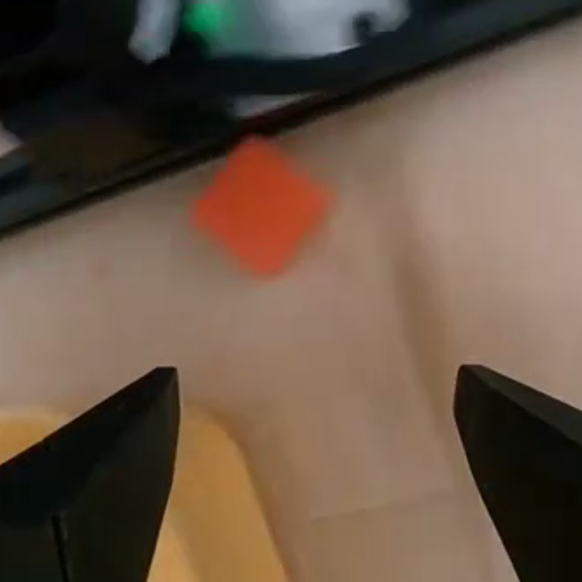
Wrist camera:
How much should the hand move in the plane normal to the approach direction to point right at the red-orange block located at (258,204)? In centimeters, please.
Left by 1.0 cm, up by 2.3 cm.
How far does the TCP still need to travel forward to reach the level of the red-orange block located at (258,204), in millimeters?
76 mm.
